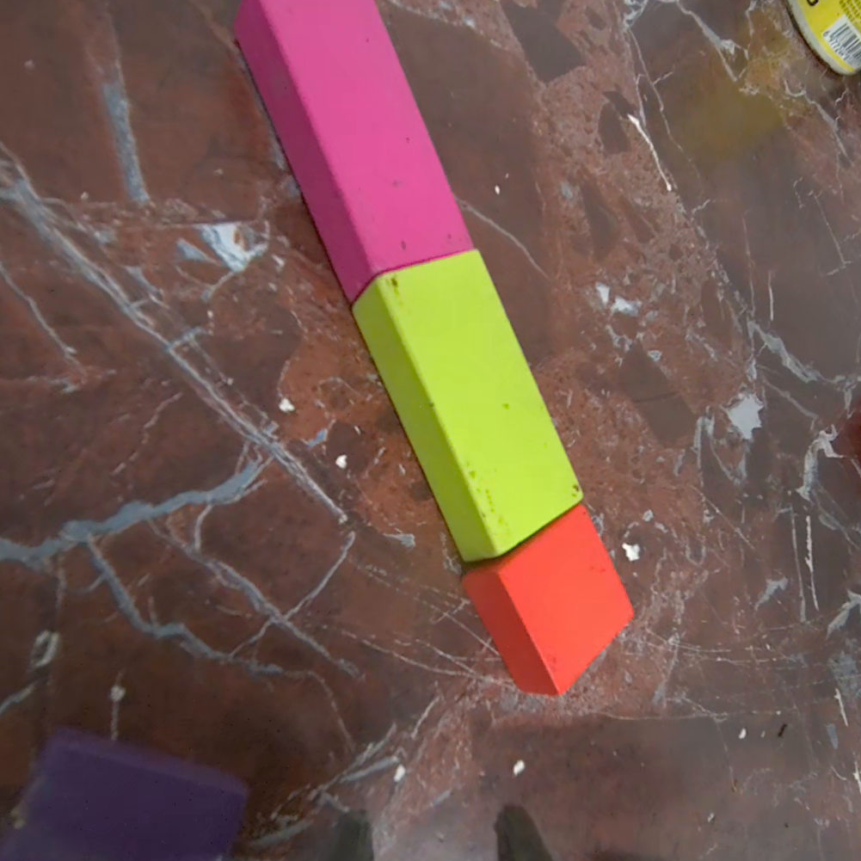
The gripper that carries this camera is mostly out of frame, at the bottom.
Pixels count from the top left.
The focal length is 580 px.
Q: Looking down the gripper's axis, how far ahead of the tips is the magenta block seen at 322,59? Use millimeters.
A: 83 millimeters
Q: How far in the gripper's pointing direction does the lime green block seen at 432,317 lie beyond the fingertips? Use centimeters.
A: 6.4 centimeters
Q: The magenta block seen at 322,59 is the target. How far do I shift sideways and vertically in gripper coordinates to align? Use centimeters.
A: Left: 2.3 centimeters; up: 11.2 centimeters
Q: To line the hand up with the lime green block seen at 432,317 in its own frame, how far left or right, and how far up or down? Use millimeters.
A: Left: 1 millimeter, up: 67 millimeters
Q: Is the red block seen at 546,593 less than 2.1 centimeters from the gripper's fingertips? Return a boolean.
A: False
